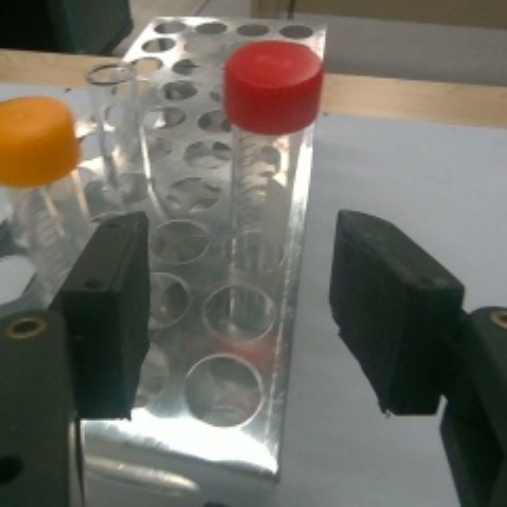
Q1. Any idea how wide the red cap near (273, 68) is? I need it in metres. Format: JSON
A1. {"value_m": 0.020}

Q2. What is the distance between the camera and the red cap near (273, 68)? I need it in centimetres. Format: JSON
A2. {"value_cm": 9.5}

